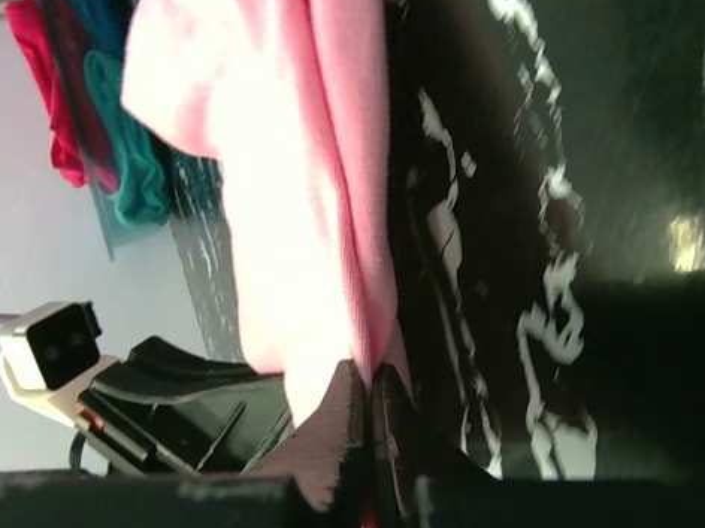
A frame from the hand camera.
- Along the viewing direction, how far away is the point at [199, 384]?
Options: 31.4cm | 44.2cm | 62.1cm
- 31.4cm
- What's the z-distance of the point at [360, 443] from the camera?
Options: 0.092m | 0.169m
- 0.092m
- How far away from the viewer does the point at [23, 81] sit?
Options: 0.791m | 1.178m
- 0.791m
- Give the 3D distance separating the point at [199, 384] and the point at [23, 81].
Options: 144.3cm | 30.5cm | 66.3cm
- 66.3cm
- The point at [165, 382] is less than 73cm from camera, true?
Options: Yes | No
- Yes
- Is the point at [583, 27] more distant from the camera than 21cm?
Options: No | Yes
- No
